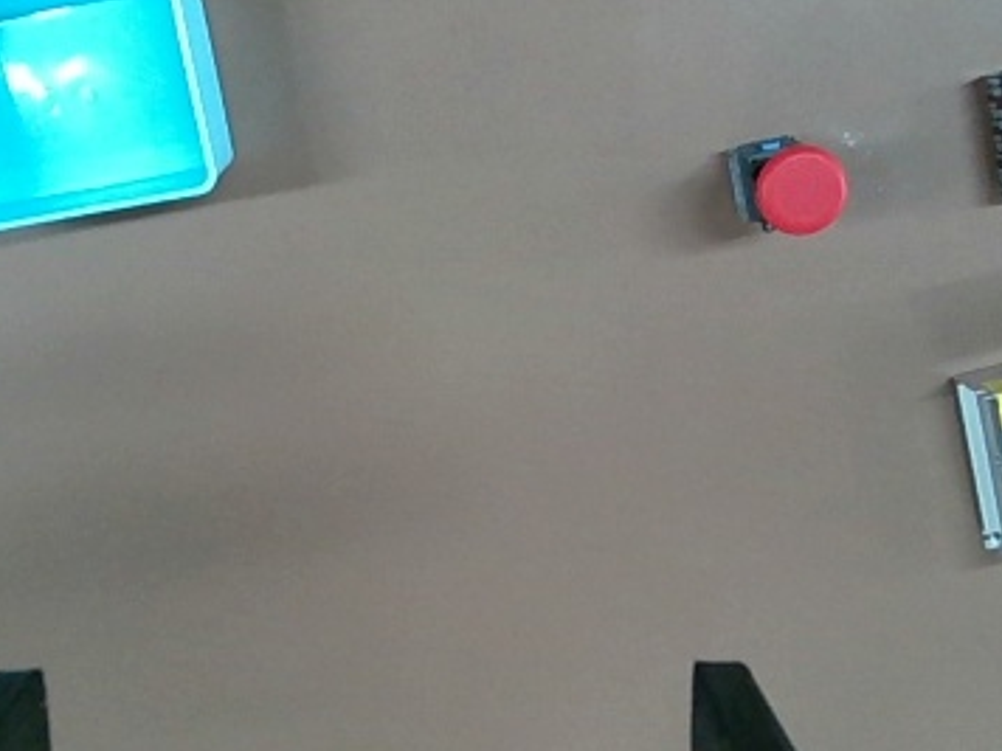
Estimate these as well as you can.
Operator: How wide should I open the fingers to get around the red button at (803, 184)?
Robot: 0.040 meters, roughly.
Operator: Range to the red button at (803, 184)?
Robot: 0.466 meters from the camera.
